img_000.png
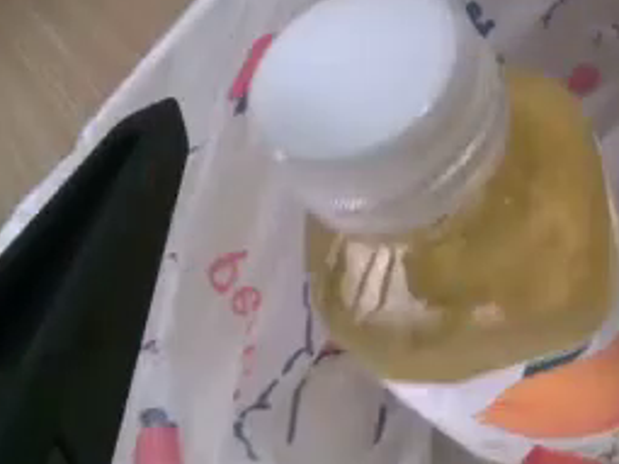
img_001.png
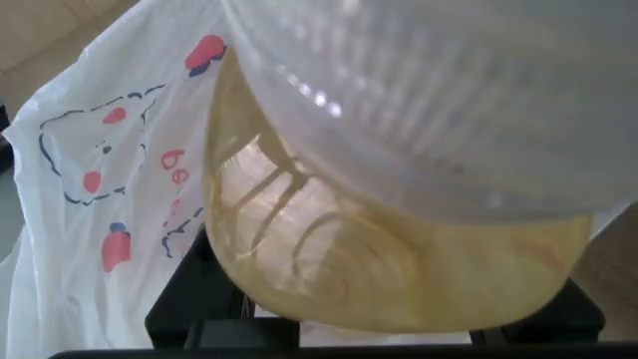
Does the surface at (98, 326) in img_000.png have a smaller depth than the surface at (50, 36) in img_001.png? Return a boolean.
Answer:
True
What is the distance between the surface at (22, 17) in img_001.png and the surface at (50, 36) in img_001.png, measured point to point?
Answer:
30 mm
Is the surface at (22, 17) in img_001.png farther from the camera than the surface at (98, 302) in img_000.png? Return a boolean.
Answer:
True
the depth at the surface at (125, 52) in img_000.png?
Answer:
483 mm
